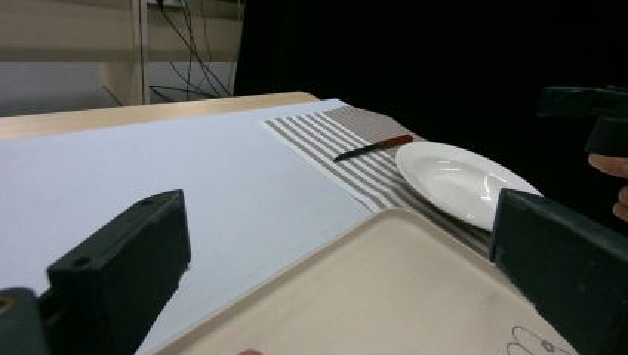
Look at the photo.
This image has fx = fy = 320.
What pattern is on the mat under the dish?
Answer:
Grey and white stripes
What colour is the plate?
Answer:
White
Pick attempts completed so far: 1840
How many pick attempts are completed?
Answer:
1840 attempts
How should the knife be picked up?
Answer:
By its handle, avoiding the blade
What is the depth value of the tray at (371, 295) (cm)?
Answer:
27.5 centimetres
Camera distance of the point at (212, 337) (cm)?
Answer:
21.3 centimetres
